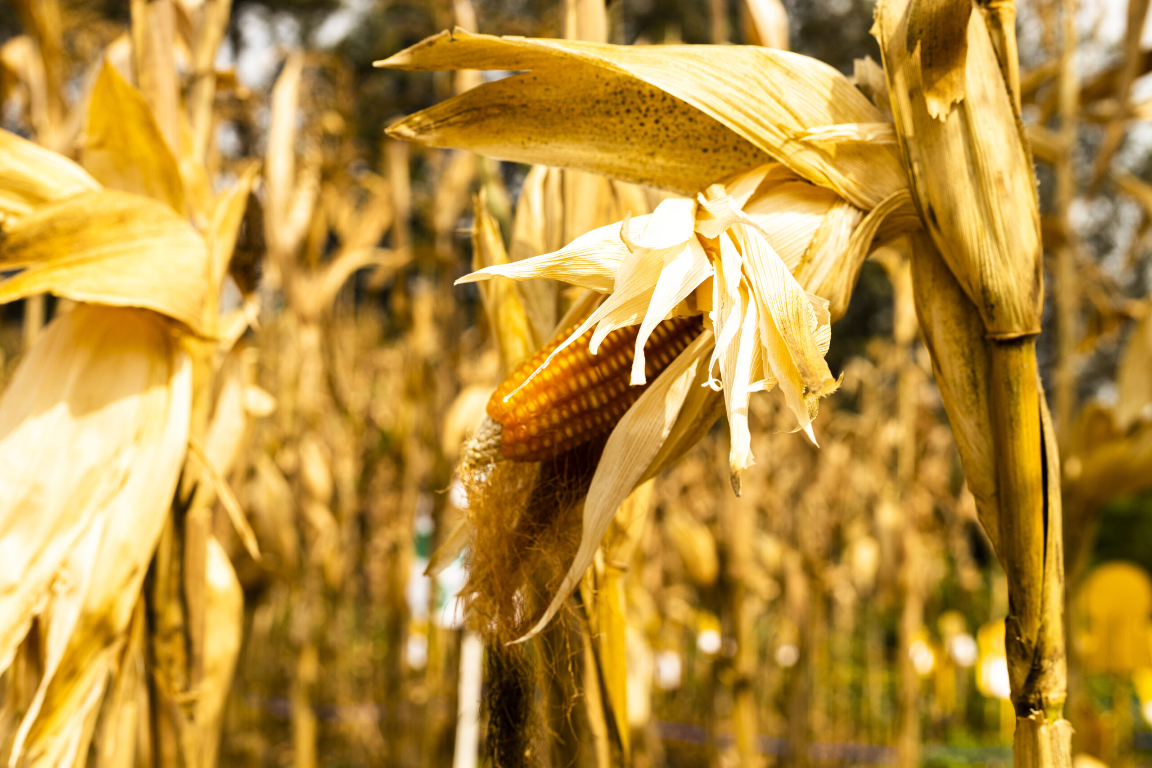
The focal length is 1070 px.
Say the depth of the corn cob. In m, please. Roughly is fine. Return JSON.

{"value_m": 0.43}

At what distance from the camera does the dried corn husk at <663, 112> appear, in m? Roughly is fine. Return JSON.

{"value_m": 0.46}

Not the pixel distance, the real one: how far is the corn cob at <579, 388> from the dried corn husk at <663, 112>, in m? Roughly is fine. Return JSON.

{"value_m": 0.13}

Could you check if the spot at pixel <631, 169> is closer to the camera than 0.8 m? Return JSON.

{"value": true}

The spot at pixel <999, 384> — depth, in m? Roughly is fine. Return JSON.

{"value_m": 0.42}

